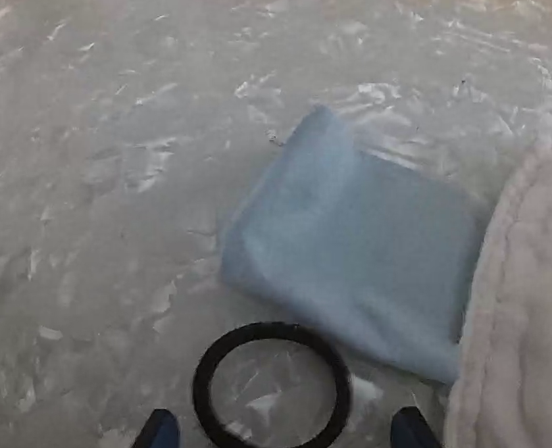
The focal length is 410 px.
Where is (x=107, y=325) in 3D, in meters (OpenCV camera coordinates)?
(-0.043, 0.024, 0.093)

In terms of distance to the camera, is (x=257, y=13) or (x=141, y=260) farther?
(x=257, y=13)

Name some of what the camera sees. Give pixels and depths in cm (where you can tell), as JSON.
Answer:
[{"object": "marble table", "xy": [85, 126], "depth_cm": 12.4}, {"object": "black soft ring", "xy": [271, 396]}, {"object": "folded light blue cloth", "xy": [358, 274]}]

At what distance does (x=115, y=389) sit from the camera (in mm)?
87

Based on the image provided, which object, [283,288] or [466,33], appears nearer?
[283,288]

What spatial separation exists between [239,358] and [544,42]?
0.651ft

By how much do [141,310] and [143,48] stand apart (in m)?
0.10

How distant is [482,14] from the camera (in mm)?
157

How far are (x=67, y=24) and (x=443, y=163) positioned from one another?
0.18 meters

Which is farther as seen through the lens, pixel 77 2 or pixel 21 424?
pixel 77 2

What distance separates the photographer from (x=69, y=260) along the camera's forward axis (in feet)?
0.34

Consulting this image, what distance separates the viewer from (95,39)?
5.93 inches

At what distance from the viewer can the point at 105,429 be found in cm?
8.2

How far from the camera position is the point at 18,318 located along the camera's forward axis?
0.314 feet

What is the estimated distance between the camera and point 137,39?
0.15m

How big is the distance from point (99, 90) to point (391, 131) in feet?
0.33

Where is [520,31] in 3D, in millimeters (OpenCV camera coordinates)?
(114, -101, 154)

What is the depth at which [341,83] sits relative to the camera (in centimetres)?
12.8
